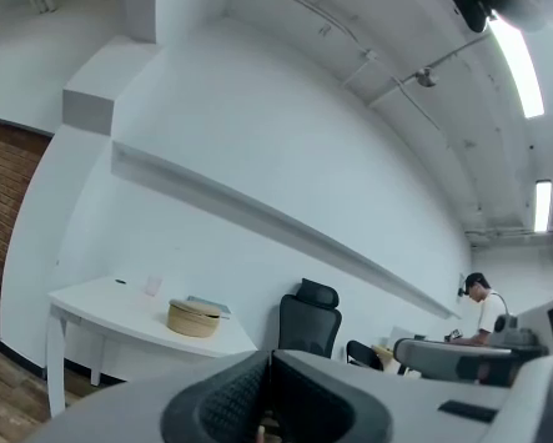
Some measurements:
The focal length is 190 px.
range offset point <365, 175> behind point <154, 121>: 704 millimeters.
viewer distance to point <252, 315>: 1185 millimeters.
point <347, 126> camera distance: 1683 millimeters.
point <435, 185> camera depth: 2497 millimeters.
